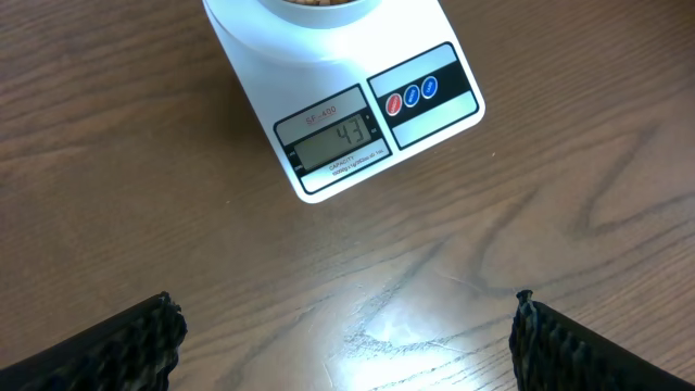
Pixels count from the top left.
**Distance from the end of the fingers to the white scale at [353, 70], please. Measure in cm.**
19.3cm

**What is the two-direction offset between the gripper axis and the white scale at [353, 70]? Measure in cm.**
0.2cm right / 4.3cm up

